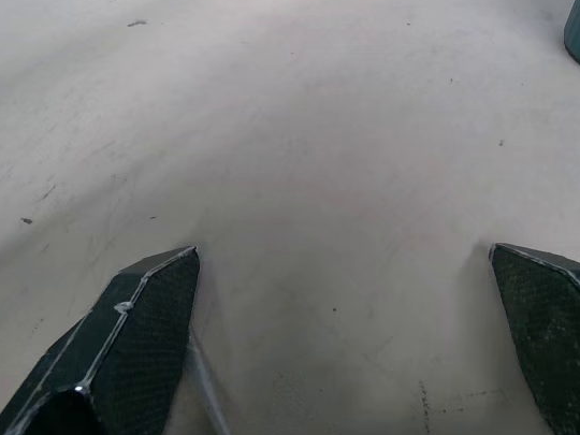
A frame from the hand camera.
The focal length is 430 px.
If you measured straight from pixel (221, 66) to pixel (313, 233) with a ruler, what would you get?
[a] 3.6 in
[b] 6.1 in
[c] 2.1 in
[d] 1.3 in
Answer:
a
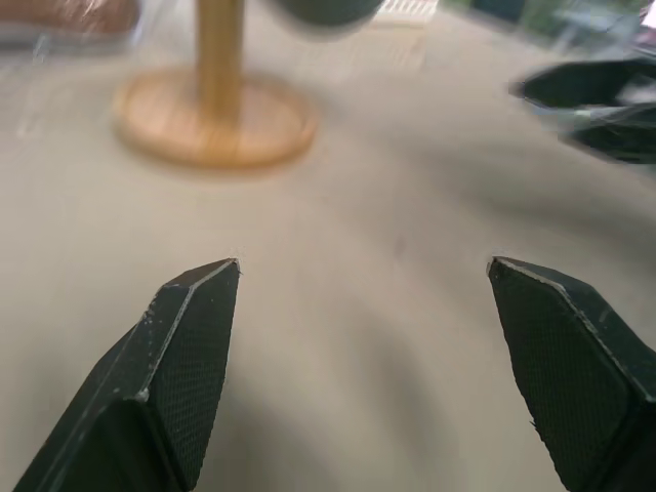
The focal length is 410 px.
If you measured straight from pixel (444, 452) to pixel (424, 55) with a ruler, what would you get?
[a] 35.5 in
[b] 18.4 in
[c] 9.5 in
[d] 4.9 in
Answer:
b
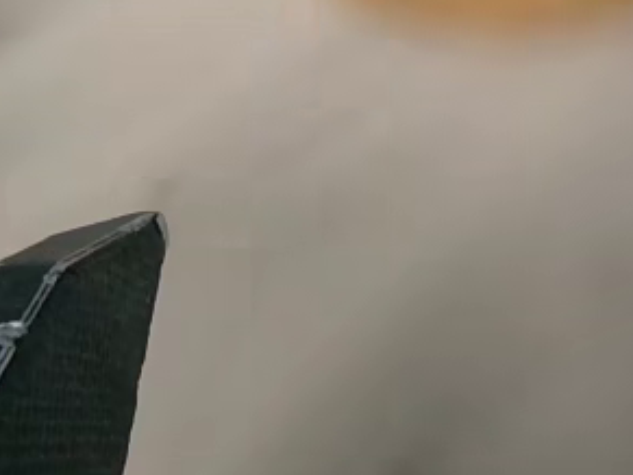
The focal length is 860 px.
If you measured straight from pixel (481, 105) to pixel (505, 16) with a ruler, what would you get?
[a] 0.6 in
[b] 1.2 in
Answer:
b
